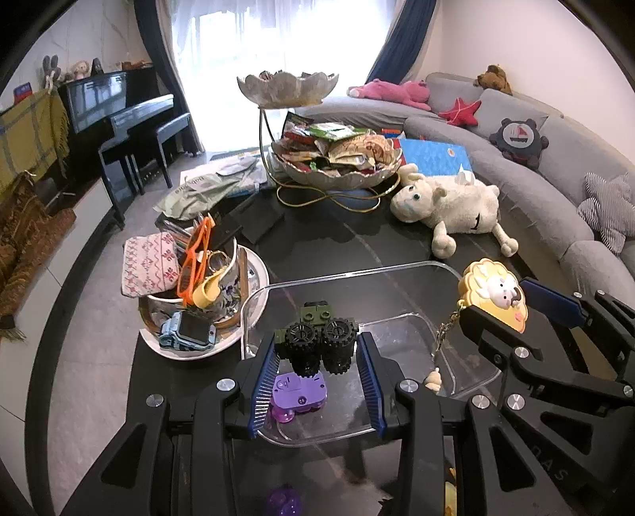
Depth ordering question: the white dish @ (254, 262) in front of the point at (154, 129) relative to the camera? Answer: Yes.
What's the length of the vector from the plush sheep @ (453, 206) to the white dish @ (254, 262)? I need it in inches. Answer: About 14.6 inches, straight-line.
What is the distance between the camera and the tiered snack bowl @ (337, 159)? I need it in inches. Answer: Close to 16.3 inches.
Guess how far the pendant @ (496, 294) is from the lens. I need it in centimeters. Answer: The pendant @ (496, 294) sits about 11.6 centimeters away.
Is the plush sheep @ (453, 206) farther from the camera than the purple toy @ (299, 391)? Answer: Yes.
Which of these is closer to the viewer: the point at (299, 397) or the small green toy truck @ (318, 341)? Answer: The small green toy truck @ (318, 341) sits closer.
